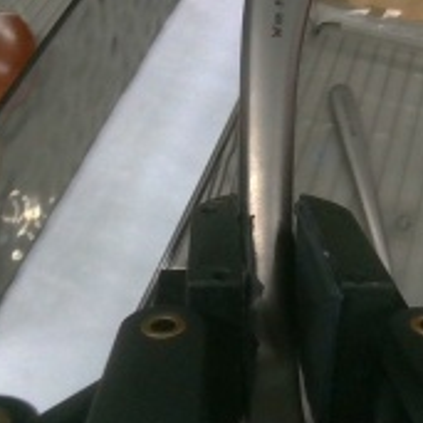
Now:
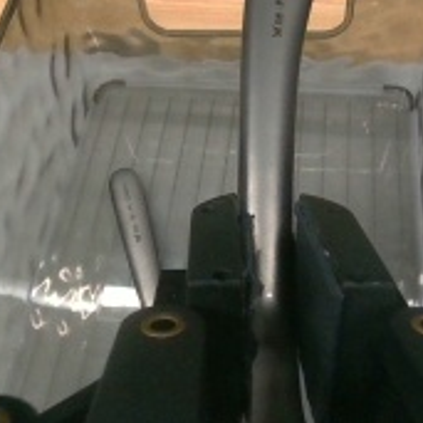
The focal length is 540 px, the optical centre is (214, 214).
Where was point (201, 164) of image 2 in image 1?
[400, 97]
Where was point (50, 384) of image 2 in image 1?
hidden
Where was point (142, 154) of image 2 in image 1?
[352, 81]
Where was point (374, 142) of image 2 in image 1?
out of view
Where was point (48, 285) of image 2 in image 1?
hidden
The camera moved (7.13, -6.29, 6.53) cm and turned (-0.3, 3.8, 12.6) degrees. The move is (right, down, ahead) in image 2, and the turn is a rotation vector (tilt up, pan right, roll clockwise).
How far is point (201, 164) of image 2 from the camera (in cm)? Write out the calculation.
In image 1: (400, 97)
Lens distortion: small
With the camera's turn undone = (400, 97) rotated by (0.3, -3.8, -12.6) degrees = (332, 63)
Disparity in x = 332 − 201 = 131 px
Pixels from centre = 332 − 214 = 118 px
Depth = (focal length × move right − pixels from centre × move ahead) / disparity = (540 × 7.13 − 118 × 6.53) / 131 = (3850.2 − 770.54) / 131 = 3079.66 / 131 = 23.5 cm
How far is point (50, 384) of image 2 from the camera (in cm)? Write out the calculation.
In image 1: hidden, so can't triangulate
Estimated depth ≈ 19.3 cm
